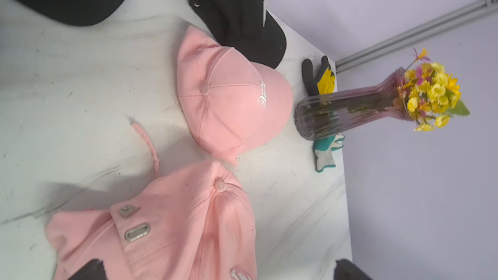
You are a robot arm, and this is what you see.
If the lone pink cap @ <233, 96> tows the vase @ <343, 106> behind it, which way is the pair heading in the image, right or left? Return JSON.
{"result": "left"}
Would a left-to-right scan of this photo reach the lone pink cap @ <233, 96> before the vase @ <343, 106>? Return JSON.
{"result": "yes"}
